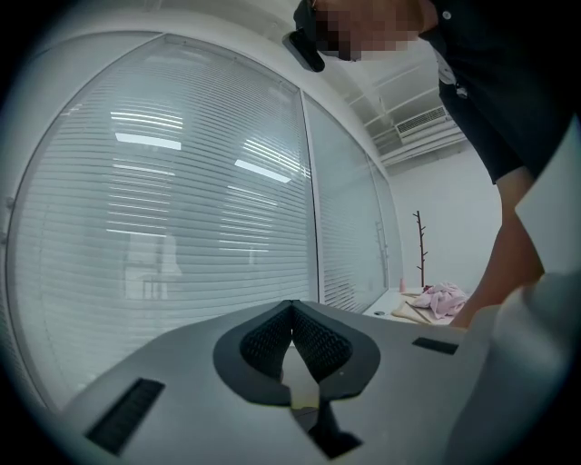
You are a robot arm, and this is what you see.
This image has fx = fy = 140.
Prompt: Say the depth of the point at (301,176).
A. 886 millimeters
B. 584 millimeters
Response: B.

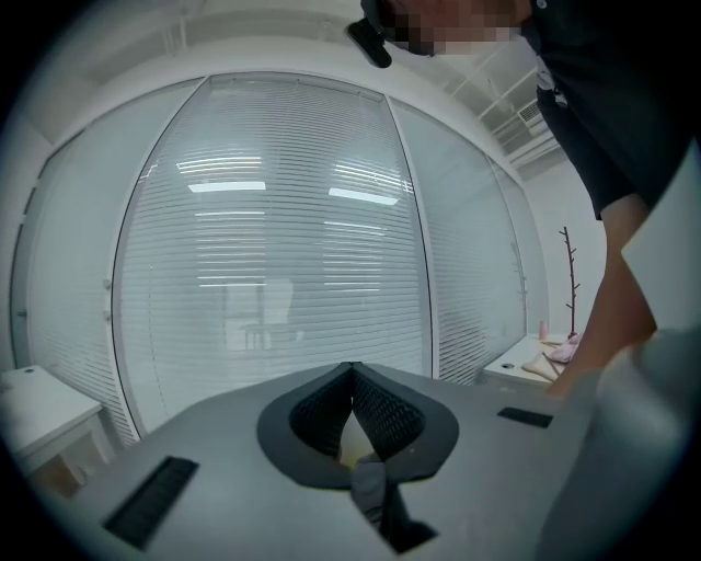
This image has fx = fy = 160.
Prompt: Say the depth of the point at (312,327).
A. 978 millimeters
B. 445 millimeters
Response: B.

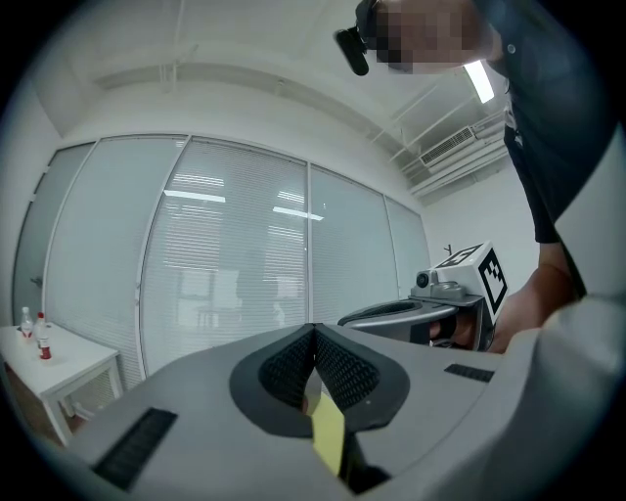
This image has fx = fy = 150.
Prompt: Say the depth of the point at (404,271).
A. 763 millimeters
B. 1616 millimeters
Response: B.

